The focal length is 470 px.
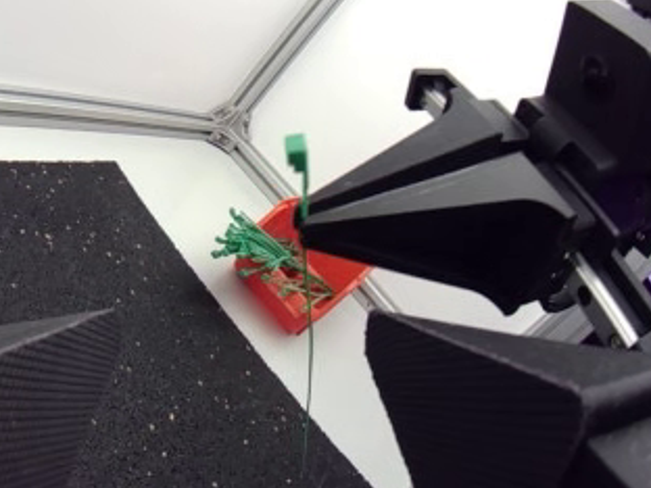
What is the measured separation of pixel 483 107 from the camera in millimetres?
176

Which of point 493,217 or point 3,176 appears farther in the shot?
point 3,176

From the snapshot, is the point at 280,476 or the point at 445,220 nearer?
the point at 445,220

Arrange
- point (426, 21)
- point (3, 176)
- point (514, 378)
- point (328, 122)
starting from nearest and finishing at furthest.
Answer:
point (514, 378)
point (3, 176)
point (426, 21)
point (328, 122)

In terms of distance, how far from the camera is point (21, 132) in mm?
496

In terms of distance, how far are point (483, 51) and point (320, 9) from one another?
314mm

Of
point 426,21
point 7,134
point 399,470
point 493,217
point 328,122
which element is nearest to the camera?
point 493,217

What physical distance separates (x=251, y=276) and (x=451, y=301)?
393 mm

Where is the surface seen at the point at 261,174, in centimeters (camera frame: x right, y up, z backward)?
(-12.3, 13.5, -90.6)

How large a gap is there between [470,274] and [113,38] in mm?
606

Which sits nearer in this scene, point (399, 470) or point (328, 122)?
point (399, 470)

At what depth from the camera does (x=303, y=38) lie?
0.844 m

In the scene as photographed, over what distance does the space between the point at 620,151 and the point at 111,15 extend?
613 millimetres

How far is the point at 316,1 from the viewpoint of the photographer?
2.674 feet

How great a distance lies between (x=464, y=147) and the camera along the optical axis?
151 mm

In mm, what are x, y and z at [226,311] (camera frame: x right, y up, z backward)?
(-119, -84, -564)

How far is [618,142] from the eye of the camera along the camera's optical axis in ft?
0.460

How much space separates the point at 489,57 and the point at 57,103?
0.697 metres

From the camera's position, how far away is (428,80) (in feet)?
0.697

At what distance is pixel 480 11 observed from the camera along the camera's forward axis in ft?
2.427

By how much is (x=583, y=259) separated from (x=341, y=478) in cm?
42.3

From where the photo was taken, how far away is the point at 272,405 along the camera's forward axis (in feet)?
1.605

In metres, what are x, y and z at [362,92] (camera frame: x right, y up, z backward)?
(0.073, 0.275, -0.842)
